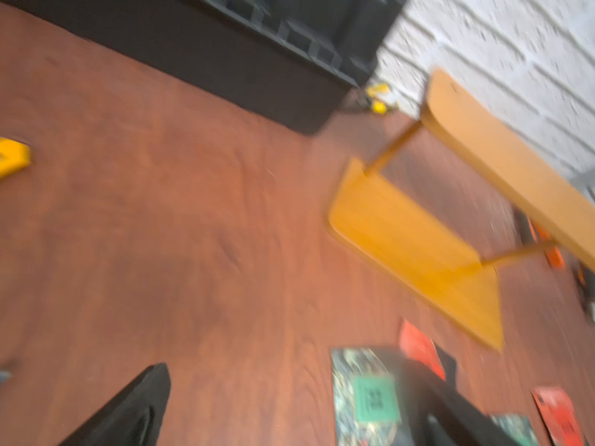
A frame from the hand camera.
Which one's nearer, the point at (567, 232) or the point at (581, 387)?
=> The point at (567, 232).
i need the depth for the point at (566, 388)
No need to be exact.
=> ~388 millimeters.
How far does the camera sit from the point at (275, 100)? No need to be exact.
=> ~312 millimeters.
